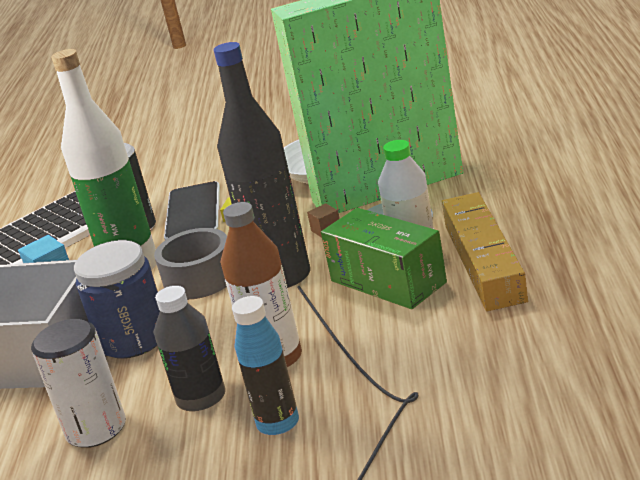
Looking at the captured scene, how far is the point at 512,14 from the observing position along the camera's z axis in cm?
203.2

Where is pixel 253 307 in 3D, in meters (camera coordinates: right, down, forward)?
(-0.063, 0.064, 1.041)

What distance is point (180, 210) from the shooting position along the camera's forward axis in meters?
1.559

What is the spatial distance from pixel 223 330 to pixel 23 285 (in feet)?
0.863

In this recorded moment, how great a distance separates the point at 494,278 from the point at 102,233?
0.511m

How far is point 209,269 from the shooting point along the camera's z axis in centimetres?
134.2

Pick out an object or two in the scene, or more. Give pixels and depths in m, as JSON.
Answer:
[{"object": "box", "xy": [367, 92], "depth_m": 1.416}, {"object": "cube", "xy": [322, 218], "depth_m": 1.415}]

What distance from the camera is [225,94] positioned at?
4.076ft

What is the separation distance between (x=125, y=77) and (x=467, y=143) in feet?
2.692

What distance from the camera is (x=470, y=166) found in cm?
152.7

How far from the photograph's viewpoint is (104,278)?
3.975ft

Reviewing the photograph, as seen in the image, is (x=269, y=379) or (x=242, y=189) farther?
(x=242, y=189)

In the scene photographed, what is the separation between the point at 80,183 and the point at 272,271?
35.1 centimetres

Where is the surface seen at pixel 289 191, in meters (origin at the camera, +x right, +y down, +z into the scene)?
(-0.036, -0.057, 1.297)

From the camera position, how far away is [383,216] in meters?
1.298

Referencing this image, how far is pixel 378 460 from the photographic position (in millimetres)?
1035

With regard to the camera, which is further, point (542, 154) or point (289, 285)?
point (542, 154)

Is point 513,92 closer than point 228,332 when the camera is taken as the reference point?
No
